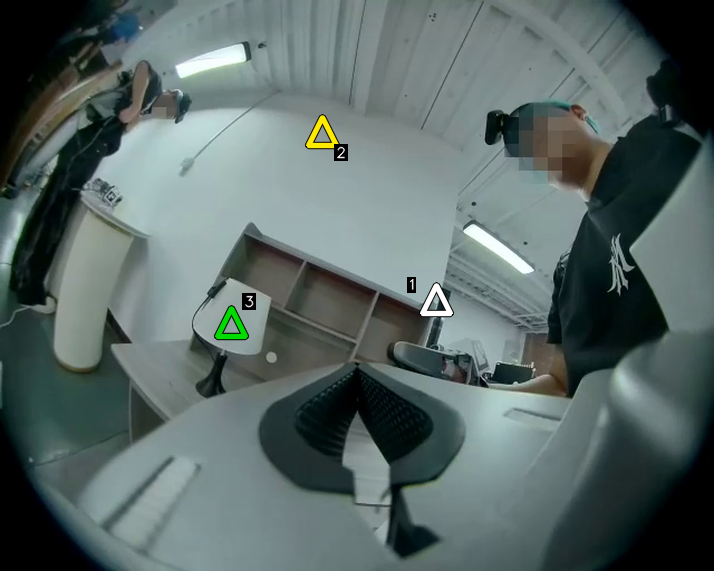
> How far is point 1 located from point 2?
138.8 cm
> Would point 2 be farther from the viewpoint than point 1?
yes
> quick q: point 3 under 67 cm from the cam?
yes
